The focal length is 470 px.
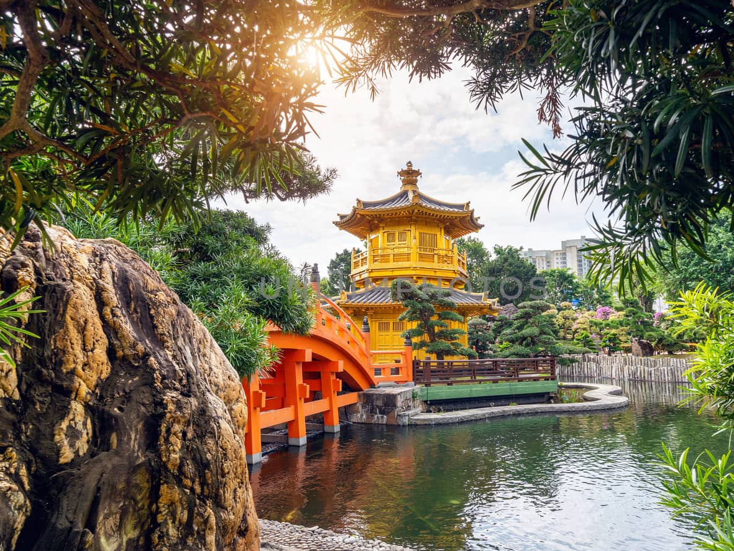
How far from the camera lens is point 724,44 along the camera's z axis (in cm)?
124

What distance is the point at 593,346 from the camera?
68.8ft

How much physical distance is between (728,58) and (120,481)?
2.38 metres

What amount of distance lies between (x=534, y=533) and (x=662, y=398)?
1307 cm

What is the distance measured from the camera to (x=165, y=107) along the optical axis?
1343 millimetres

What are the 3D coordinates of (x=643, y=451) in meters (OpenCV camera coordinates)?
(5.43, 3.46, 8.68)

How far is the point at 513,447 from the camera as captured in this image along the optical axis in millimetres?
9588

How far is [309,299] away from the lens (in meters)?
8.41

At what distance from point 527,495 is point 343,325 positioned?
5463 mm

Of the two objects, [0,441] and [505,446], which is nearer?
[0,441]

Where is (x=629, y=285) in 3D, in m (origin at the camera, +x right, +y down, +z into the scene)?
(1.03, 0.04, 1.74)

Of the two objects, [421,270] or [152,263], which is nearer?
[152,263]

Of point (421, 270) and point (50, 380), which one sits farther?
point (421, 270)

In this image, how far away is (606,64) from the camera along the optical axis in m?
1.45

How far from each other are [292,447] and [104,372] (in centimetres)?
851

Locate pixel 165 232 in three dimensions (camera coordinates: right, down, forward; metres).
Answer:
(-2.58, -0.54, 6.26)

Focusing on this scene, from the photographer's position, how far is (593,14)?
133 cm

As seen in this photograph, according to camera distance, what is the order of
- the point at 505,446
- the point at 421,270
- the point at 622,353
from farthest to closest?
1. the point at 622,353
2. the point at 421,270
3. the point at 505,446

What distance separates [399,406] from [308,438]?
2775 mm

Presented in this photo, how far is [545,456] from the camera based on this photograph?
8815mm

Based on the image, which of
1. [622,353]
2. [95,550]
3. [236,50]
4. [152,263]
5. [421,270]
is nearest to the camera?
[236,50]

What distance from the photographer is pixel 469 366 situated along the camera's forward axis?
14.7 meters

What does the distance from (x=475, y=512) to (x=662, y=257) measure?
221 inches
